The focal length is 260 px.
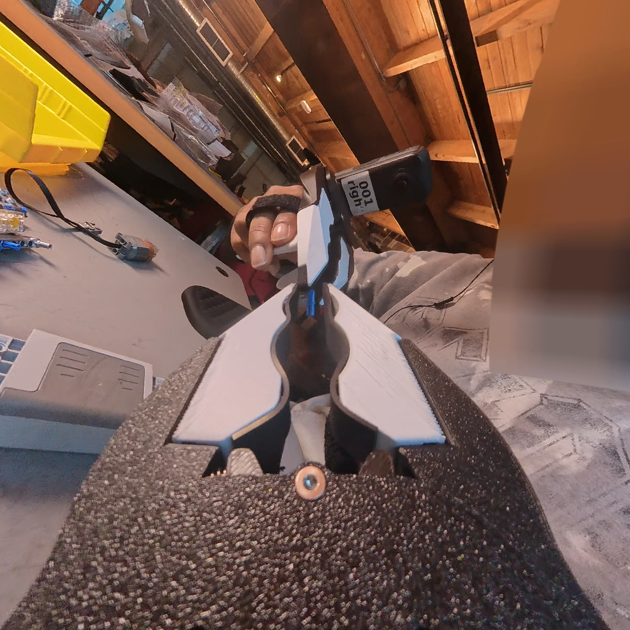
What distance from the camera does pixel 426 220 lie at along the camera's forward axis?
4.694 m

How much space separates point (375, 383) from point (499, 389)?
0.720 ft

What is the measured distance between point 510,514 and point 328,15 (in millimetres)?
4389

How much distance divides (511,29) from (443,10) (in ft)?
1.834

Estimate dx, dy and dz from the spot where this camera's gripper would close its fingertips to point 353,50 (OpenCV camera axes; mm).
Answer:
(465, -3151, 3005)

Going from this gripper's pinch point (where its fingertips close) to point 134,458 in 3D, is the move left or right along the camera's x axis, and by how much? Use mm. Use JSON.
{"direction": "left", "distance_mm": 41}

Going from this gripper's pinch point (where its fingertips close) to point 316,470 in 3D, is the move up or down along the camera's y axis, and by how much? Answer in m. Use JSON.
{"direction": "down", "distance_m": 0.047}

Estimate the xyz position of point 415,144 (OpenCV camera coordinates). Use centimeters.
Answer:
(152.3, -259.0, 401.5)

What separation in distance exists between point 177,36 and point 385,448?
733.2cm

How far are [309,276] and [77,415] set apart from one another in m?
0.137

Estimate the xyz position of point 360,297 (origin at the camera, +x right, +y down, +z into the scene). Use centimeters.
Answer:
(7.7, -2.9, 45.1)

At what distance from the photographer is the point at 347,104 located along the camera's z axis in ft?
11.770

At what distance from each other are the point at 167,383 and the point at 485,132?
12.575ft

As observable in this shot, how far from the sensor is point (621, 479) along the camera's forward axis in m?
0.171

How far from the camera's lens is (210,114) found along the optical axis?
0.603 m

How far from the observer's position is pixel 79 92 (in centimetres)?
38.6

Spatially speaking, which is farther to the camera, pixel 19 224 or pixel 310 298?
pixel 19 224

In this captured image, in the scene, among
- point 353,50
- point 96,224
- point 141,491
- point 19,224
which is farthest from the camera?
point 353,50

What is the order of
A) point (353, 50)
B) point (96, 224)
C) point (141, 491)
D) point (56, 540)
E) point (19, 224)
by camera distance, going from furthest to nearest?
point (353, 50), point (96, 224), point (19, 224), point (56, 540), point (141, 491)

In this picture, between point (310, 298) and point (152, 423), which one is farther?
point (310, 298)

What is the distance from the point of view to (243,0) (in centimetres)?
434.0

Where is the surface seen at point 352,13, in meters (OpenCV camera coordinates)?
(0.427, -3.401, 2.980)

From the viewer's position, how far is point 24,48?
0.353 metres

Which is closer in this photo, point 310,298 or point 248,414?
point 248,414

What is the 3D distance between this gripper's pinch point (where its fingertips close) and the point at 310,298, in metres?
0.008

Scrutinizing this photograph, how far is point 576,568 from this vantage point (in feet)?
0.531

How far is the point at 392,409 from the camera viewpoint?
0.234 feet
